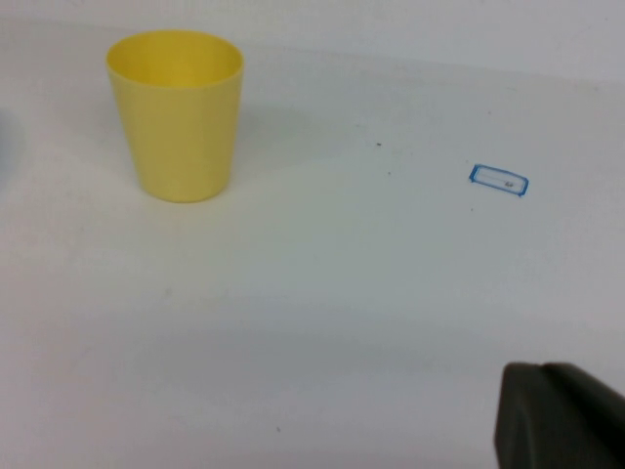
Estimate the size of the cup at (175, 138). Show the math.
Physical span ≈ 10.7 cm
Endpoints: (175, 30), (175, 201)
Span in pixels = 201 - 30 = 171 px
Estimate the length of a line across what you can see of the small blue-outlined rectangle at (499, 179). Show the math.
Physical span ≈ 3.8 cm
Endpoints: (472, 171), (526, 187)
Span in pixels = √((526 - 472)² + (187 - 171)²) = 56 px
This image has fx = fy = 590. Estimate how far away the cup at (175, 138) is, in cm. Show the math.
Distance from the camera = focal length · physical span / span in pixels = 590 · 10.7 / 171 = 36.9 cm
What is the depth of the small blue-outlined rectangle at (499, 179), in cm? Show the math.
Distance from the camera = focal length · physical span / span in pixels = 590 · 3.8 / 56 = 40.0 cm
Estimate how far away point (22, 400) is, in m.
0.267
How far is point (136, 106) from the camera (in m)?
0.325
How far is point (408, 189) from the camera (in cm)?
40.4
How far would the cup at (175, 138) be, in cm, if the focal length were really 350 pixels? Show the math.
Distance from the camera = focal length · physical span / span in pixels = 350 · 10.7 / 171 = 21.9 cm
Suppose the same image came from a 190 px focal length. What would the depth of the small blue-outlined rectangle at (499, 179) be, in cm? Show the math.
Distance from the camera = focal length · physical span / span in pixels = 190 · 3.8 / 56 = 12.9 cm
